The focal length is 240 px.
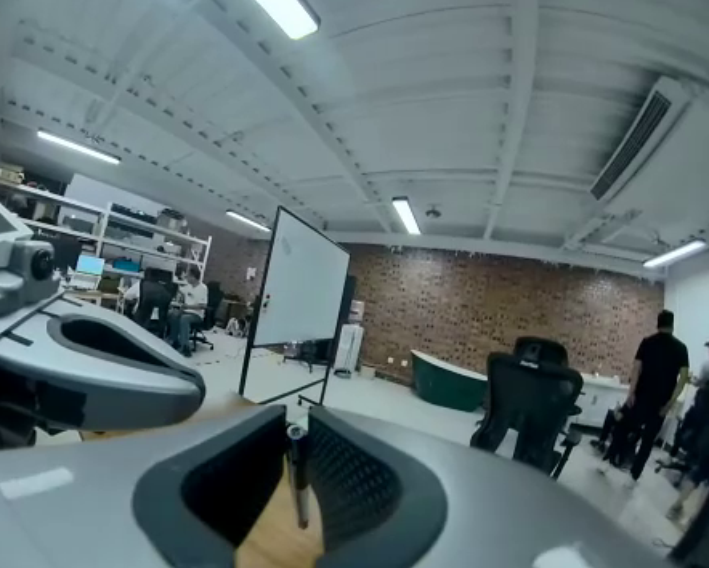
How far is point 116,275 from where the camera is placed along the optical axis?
2.75 m

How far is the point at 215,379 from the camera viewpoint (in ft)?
8.13

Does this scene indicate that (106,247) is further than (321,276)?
Yes

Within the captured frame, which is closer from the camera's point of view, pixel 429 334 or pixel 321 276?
pixel 321 276

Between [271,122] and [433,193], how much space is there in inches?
93.57

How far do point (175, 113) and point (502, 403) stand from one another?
3854 mm

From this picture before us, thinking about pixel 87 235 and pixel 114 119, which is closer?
pixel 114 119

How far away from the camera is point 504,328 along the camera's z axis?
386.2cm

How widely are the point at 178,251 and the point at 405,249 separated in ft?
14.59

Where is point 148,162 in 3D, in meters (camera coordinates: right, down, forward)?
(-3.355, -2.118, 2.881)

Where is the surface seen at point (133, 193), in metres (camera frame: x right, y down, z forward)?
(-3.894, -1.715, 3.082)

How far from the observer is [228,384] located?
2.48 m

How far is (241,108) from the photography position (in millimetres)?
1962

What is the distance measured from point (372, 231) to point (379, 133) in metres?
2.64

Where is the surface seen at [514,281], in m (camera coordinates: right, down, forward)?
(2.730, -0.046, 3.925)

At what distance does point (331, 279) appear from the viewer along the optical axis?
2197 millimetres

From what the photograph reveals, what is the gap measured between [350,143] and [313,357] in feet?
11.37

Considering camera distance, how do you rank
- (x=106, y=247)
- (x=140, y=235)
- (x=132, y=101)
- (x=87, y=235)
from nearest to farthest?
1. (x=132, y=101)
2. (x=87, y=235)
3. (x=106, y=247)
4. (x=140, y=235)

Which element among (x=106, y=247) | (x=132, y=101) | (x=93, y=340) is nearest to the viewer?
(x=93, y=340)

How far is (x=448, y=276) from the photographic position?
4314mm

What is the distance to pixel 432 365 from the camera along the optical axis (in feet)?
11.73

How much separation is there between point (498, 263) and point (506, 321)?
0.98 m

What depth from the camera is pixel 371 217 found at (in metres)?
4.69
